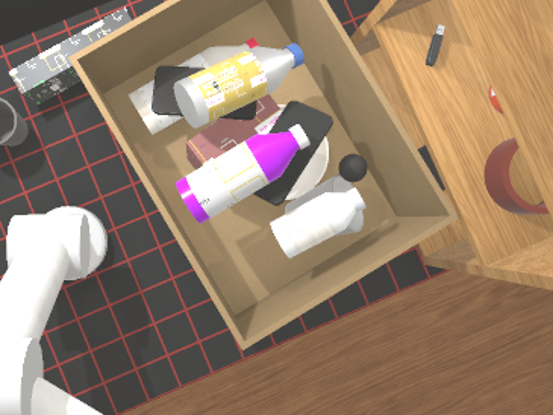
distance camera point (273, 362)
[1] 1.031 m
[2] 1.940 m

2

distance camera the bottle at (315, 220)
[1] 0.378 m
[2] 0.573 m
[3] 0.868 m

3

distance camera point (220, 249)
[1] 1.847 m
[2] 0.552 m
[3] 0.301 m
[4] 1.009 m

4

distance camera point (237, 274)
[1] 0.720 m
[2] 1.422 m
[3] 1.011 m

3

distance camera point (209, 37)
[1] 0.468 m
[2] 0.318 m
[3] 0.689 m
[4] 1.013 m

4

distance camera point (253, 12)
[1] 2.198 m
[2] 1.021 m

2

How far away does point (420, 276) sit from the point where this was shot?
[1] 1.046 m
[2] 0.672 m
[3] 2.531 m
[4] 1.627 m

1

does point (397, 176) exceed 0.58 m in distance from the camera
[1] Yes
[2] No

1

